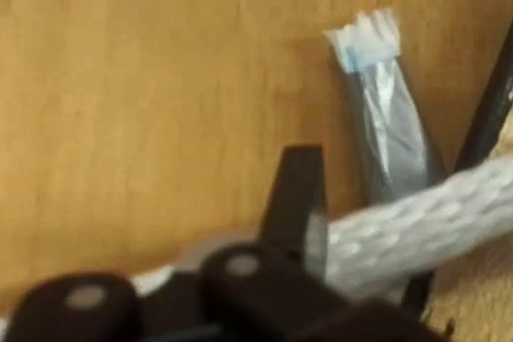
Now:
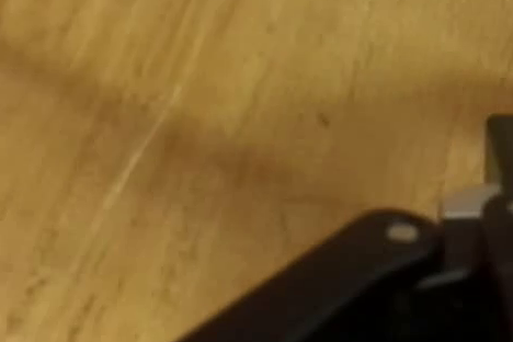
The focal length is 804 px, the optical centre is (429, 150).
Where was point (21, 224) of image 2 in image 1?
out of view
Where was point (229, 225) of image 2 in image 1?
out of view
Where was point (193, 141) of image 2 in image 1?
out of view
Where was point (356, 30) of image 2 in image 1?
out of view
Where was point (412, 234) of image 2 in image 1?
on the gripper
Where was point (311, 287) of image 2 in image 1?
on the gripper
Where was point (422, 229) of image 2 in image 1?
on the gripper
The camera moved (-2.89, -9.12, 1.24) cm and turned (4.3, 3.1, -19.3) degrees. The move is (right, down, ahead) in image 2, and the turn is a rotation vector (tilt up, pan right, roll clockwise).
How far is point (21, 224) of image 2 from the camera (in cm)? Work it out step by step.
Same point in image 1: out of view, so can't triangulate
Estimated depth ≈ 16.2 cm
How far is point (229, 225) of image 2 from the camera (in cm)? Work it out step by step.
Same point in image 1: out of view, so can't triangulate
Estimated depth ≈ 17.6 cm
